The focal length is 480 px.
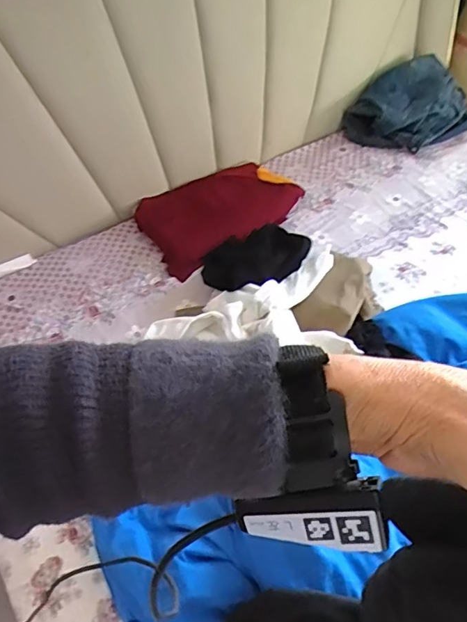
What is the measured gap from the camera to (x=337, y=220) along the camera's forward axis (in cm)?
136.6

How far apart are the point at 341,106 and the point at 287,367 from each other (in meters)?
1.60

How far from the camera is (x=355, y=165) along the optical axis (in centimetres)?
151.7

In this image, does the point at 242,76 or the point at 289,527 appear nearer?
the point at 289,527

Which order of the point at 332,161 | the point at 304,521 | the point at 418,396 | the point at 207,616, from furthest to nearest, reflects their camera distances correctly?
the point at 332,161 > the point at 207,616 > the point at 304,521 > the point at 418,396

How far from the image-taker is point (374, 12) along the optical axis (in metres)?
1.47

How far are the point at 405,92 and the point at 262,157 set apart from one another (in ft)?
1.62

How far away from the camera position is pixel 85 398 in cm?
19.2

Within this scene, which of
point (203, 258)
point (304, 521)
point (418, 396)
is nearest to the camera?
point (418, 396)

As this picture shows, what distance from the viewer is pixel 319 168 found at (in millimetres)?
1522

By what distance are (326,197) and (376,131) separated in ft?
1.12

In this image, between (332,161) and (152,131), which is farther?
(332,161)

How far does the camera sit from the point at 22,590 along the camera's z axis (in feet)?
2.64

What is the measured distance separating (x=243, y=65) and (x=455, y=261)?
31.28 inches

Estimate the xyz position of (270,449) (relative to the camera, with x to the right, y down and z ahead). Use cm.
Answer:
(1.5, 5.6, 19.4)

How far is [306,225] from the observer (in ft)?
4.45

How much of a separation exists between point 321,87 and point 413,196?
0.47m

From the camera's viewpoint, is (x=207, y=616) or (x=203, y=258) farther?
(x=203, y=258)

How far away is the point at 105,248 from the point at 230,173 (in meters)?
0.42

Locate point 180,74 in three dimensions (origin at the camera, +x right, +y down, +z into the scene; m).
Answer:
(-0.133, -0.595, 1.225)

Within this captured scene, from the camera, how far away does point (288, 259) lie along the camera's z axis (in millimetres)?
1139

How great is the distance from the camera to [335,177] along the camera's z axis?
149.2cm

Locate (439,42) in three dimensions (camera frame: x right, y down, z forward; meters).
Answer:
(0.719, -0.939, 1.693)
